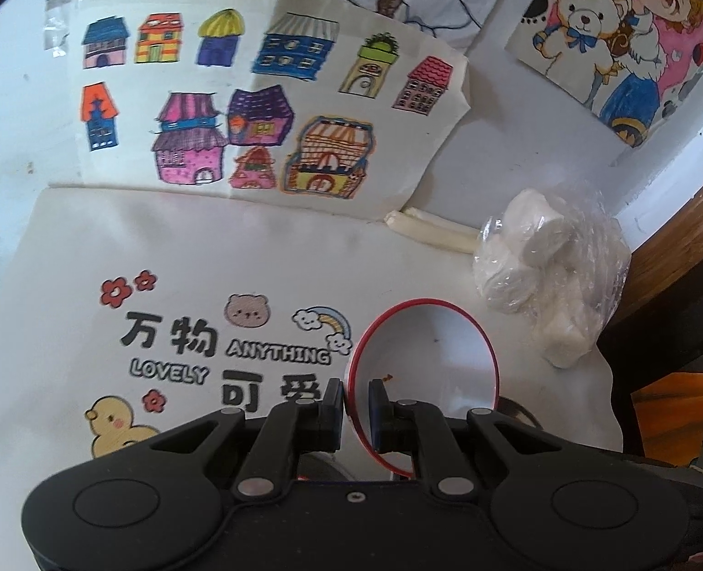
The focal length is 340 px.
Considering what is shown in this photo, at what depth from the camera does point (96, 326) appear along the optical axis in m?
0.231

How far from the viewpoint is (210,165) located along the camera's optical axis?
316 millimetres

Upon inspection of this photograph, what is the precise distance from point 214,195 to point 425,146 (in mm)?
230

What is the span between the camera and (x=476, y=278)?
0.392 meters

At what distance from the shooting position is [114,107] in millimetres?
232

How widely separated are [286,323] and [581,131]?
383 mm

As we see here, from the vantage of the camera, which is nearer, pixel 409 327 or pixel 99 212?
pixel 409 327

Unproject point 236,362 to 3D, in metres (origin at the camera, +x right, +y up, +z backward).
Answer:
(-0.094, -0.062, -0.263)

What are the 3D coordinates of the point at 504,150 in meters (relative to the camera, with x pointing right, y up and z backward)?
(0.167, 0.151, -0.329)

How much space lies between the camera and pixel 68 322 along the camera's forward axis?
22.2 cm

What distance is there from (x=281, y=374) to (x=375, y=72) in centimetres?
26.8

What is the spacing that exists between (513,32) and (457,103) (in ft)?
0.307

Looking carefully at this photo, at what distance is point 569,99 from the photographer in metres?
0.263

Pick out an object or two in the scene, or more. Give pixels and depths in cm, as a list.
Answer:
- bowl [426,357]: 17.6 cm

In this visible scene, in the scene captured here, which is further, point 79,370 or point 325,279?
point 325,279

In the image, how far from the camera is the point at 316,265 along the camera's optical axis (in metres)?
0.340

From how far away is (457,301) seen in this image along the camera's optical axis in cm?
37.7

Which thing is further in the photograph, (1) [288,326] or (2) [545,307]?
(2) [545,307]
